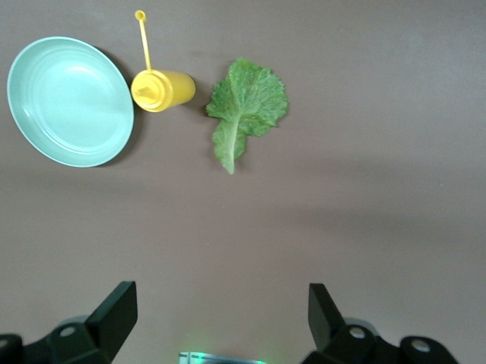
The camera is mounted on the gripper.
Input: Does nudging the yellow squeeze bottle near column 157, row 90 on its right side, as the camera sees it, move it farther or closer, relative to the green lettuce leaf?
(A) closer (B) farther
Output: B
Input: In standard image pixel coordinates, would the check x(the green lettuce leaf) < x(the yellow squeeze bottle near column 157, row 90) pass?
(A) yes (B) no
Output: B
